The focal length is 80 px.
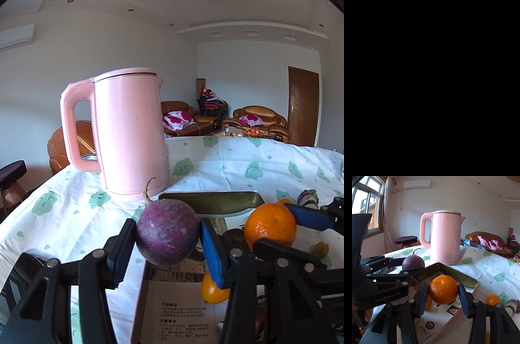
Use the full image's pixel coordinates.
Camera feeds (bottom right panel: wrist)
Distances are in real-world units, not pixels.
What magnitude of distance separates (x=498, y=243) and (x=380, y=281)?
3190 millimetres

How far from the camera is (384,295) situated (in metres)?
0.07

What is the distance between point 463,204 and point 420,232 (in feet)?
8.63

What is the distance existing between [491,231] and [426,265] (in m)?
3.47

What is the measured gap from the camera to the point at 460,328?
10.8 centimetres

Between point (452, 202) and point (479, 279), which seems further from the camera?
point (452, 202)

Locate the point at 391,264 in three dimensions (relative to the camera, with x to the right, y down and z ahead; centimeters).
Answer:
(-9.7, 0.7, 15.2)

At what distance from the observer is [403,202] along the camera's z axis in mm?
1778

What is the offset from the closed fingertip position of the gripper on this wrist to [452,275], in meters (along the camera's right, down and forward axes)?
(0.038, 0.002, 0.114)

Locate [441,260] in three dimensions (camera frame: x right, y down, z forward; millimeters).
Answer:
(24, 0, 334)

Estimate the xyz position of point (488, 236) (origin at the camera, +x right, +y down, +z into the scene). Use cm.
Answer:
(190.4, -92.5, 236.5)

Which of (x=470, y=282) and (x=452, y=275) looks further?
(x=452, y=275)

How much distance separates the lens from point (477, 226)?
2443 mm

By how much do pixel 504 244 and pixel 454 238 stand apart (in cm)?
369.4

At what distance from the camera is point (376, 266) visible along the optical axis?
0.415 feet

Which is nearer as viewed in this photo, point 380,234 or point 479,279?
point 479,279

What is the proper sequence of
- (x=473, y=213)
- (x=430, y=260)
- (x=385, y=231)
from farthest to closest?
(x=473, y=213) → (x=385, y=231) → (x=430, y=260)

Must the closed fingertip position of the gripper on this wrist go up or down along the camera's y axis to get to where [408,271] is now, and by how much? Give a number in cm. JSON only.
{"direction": "up", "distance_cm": 2.6}

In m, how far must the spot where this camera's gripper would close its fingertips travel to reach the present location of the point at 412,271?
0.06

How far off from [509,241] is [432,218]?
13.706ft

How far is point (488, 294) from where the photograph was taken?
0.18 metres

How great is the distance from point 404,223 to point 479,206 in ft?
8.81

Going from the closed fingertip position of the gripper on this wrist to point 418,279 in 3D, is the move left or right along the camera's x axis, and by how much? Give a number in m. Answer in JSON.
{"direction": "left", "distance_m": 0.050}

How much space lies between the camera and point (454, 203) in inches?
80.06

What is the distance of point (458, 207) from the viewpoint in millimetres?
2098

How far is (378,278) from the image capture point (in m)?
0.09

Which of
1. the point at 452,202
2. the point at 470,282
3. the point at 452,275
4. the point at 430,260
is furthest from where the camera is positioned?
the point at 452,202
